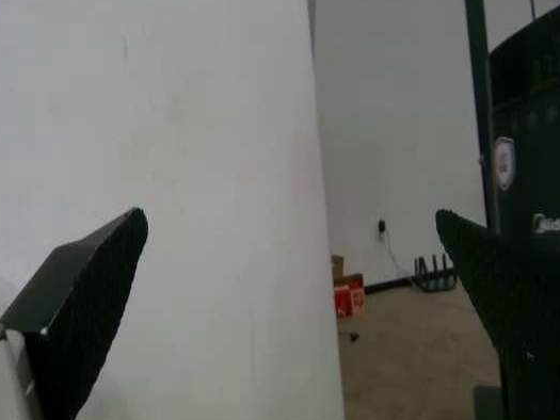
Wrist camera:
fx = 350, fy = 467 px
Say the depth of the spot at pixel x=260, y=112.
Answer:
0.410m.
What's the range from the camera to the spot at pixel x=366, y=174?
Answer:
2.674m.
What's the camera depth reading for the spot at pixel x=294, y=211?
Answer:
0.418m.
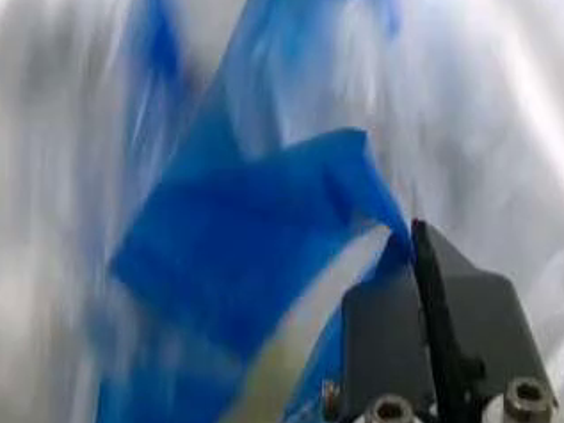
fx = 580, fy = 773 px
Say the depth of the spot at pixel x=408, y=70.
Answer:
0.191m.
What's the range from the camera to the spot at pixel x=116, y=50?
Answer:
0.236m.
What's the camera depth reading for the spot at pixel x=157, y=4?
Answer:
0.234m.
